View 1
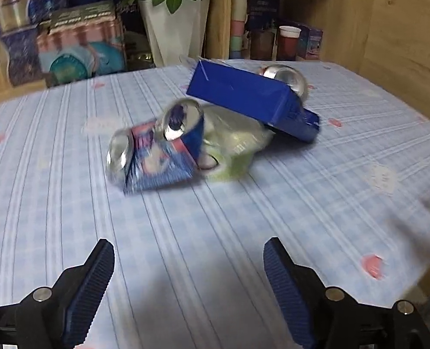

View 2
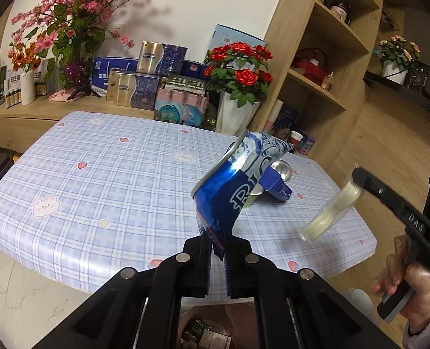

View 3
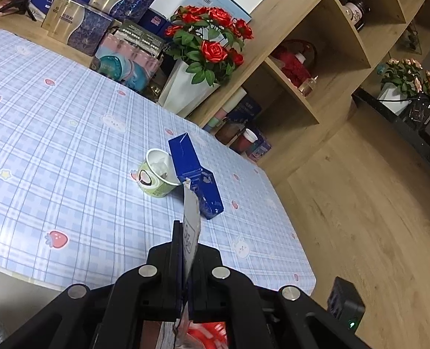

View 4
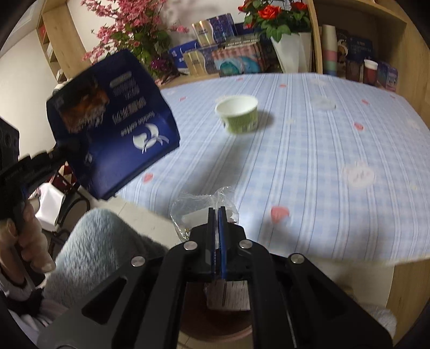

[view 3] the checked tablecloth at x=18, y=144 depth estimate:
24.8 centimetres.
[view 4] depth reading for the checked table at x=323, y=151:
23.7 centimetres.
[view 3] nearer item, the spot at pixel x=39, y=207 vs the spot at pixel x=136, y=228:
The spot at pixel x=39, y=207.
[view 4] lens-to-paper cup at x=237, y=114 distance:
27.9 centimetres.
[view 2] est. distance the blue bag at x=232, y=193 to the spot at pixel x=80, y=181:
36.3 centimetres.
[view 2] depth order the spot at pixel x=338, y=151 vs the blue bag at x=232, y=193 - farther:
The spot at pixel x=338, y=151.
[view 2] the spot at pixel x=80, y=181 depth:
29.8 centimetres.
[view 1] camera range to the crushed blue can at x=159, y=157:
25.3 centimetres.
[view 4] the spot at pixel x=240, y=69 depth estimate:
57.6 centimetres.
